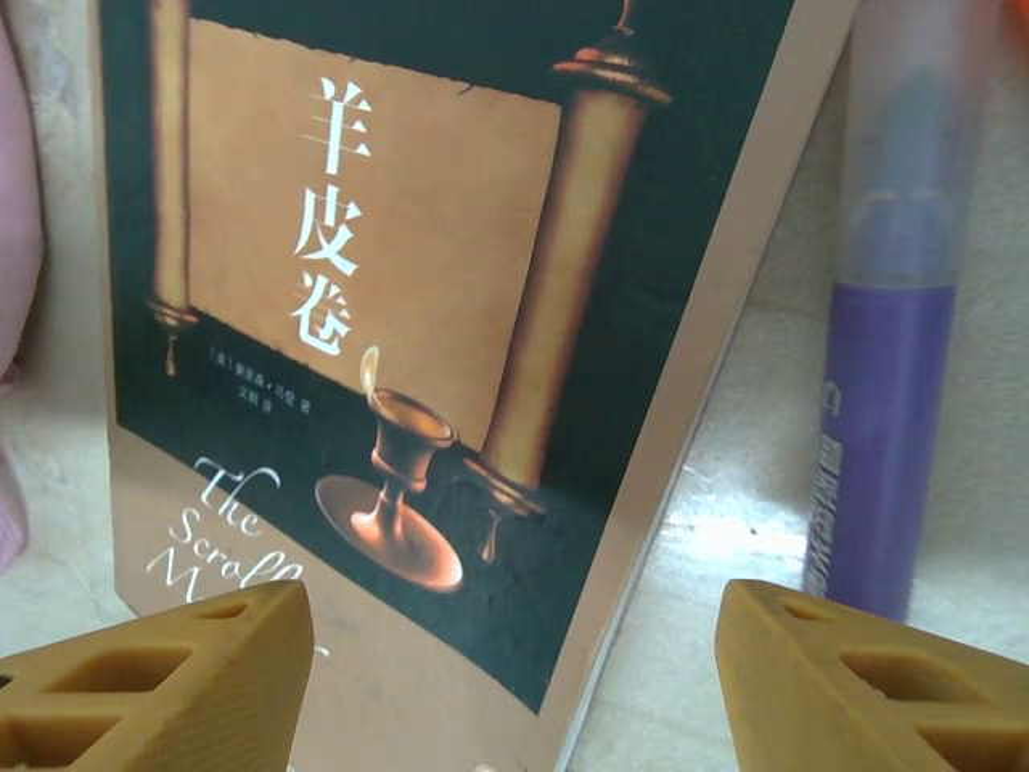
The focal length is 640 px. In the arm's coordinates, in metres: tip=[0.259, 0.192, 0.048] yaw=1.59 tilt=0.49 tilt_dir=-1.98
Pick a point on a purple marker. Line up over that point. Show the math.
Purple marker: at (886, 401)
Going straight down, the gripper lands at: (557, 557)
Offset right in the image ~ 0.046 m
Offset up in the image ~ 0.031 m
Image right, in the arm's axes = (cos(yaw), sin(yaw)) = (cos(1.59), sin(1.59)) = (-0.019, 1.000)
Image up, in the arm's axes = (-sin(yaw), cos(yaw)) = (-1.000, -0.019)
Move = offset right * image right + offset up * image up = 0.046 * (-0.019, 1.000) + 0.031 * (-1.000, -0.019) = (-0.032, 0.045) m
Goal = tip + move = (0.259, 0.192) + (-0.032, 0.045) = (0.227, 0.237) m
Distance to move = sqrt((-0.032)**2 + 0.045**2) = 0.055 m
Lined up before the move (within 0.02 m)? 0.055 >= 0.02, so no
